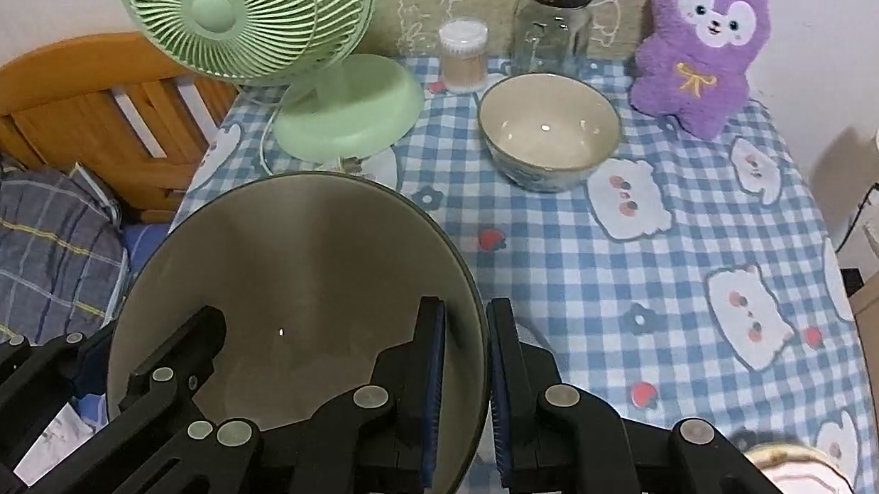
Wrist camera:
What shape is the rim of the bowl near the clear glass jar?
The rim of the bowl is round.
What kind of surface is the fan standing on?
A table with a checked cloth
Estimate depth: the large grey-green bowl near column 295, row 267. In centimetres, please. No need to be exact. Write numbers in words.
Fifteen centimetres.
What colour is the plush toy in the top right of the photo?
The plush toy is purple.
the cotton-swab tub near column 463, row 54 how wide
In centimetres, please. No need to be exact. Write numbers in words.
Five centimetres.
